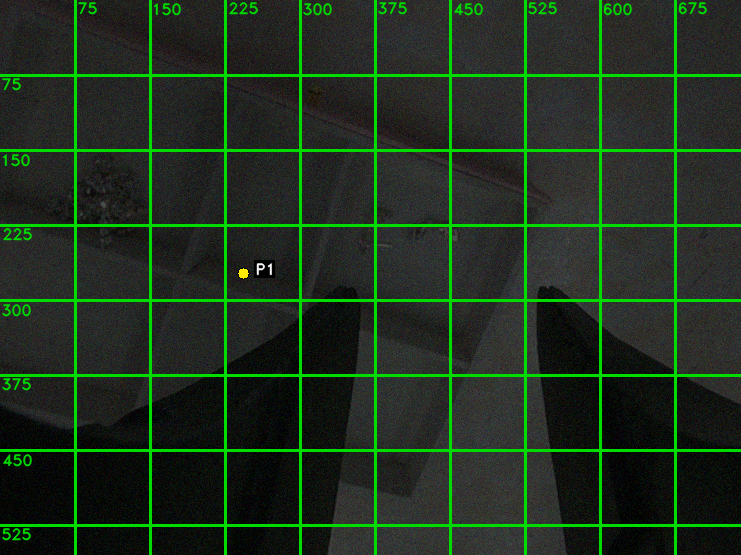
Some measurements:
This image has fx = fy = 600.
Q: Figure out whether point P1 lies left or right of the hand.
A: left
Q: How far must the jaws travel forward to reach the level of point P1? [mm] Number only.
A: 77
